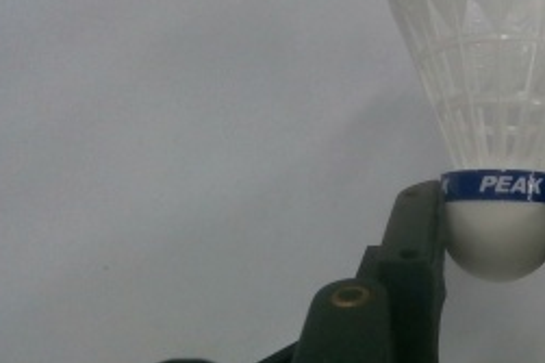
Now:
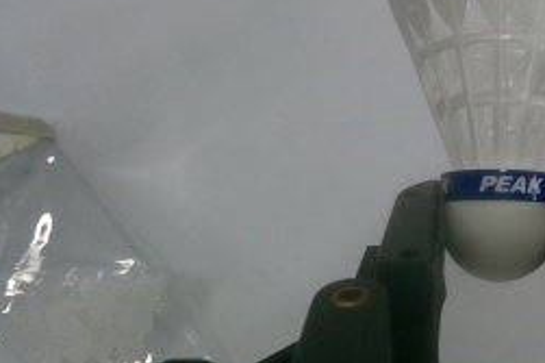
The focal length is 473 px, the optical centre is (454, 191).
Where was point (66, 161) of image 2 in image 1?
out of view
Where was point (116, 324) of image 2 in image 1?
out of view
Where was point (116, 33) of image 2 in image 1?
out of view
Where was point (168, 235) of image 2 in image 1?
out of view
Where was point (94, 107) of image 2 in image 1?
out of view
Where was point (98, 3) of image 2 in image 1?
out of view
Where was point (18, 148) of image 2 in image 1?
out of view
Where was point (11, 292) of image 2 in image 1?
out of view
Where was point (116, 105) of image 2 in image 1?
out of view
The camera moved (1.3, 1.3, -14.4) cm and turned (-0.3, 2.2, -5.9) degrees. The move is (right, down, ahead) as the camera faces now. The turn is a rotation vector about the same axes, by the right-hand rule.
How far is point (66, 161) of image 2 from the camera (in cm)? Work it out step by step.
In image 1: out of view, so can't triangulate
Depth by eye ~ 23.7 cm
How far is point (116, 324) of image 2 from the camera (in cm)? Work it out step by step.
In image 1: out of view, so can't triangulate
Depth by eye ~ 22.8 cm
